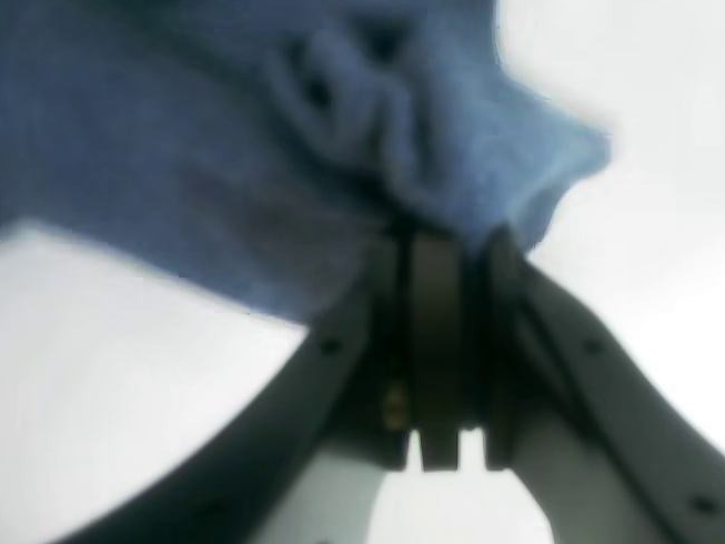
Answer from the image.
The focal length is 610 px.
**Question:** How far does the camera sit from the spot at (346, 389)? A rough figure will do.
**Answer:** 0.08 metres

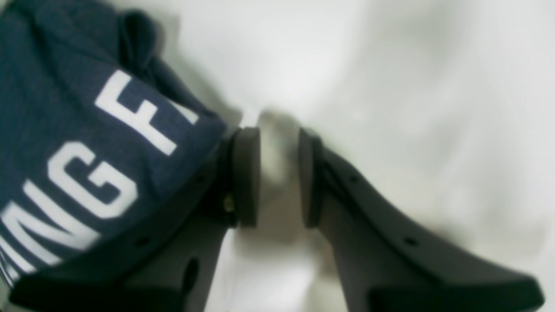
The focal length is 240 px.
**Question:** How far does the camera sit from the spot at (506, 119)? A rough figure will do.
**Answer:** 0.11 metres

